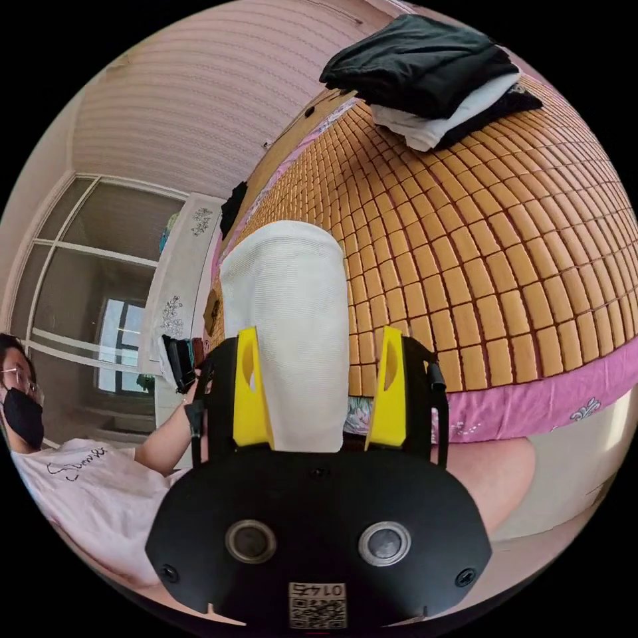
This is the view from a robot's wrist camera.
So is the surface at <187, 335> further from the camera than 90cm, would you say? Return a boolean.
true
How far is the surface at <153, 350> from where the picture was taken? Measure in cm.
The camera is 110.1cm from the surface at <153, 350>.
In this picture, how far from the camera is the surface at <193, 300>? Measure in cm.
Roughly 135.9cm from the viewpoint.
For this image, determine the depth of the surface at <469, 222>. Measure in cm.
Depth: 14.0cm.
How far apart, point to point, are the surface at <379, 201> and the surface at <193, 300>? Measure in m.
Somewhere around 1.614m.
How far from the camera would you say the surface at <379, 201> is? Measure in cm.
Close to 23.4cm.
